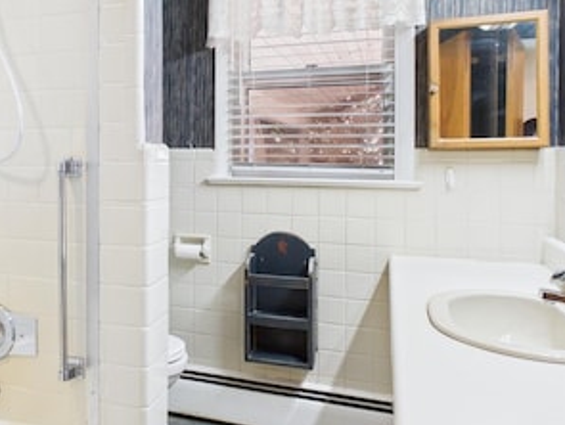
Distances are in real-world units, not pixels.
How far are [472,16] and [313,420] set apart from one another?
179 centimetres

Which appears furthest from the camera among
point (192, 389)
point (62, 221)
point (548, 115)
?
point (192, 389)

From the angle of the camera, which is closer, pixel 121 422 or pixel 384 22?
pixel 121 422

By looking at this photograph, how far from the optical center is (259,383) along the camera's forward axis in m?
2.61

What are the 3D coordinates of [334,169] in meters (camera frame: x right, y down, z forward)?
(0.21, -0.20, 2.50)

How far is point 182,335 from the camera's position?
8.83ft

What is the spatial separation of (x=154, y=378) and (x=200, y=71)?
146 centimetres

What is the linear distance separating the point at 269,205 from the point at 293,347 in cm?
62

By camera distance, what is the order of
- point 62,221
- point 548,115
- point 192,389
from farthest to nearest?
point 192,389 > point 548,115 > point 62,221

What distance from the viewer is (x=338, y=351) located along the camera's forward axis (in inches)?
101

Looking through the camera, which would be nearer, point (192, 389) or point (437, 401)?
point (437, 401)

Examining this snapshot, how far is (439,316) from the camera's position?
5.10 ft

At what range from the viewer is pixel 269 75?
8.18 ft

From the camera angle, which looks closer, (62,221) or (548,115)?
(62,221)

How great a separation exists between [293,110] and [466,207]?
2.62ft

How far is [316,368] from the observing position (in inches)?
101

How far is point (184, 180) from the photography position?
2.58 m

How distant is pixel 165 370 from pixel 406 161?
4.29 ft

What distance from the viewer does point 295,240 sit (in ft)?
8.06

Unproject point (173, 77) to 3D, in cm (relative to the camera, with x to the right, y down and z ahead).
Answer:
(-53, -66, 255)

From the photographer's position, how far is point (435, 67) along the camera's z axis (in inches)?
89.0

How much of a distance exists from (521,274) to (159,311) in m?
1.32

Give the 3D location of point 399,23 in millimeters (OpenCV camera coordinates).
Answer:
(464, -774, 2250)
